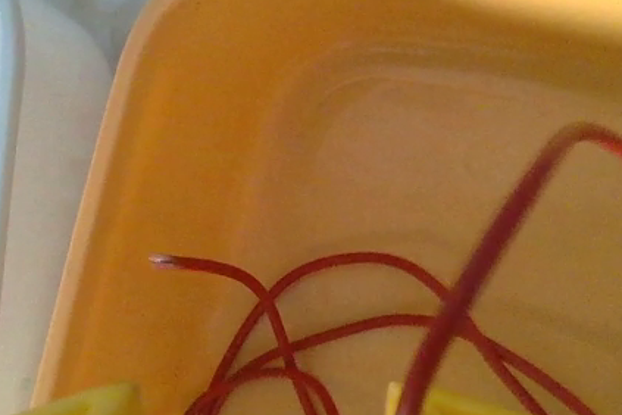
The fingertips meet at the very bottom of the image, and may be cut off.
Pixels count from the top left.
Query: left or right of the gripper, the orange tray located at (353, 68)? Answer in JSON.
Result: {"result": "right"}
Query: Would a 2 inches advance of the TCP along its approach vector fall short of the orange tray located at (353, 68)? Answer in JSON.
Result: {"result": true}
